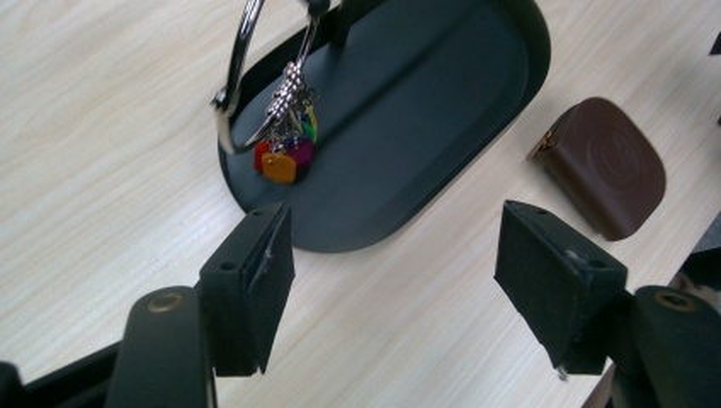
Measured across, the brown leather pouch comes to 0.106 metres.
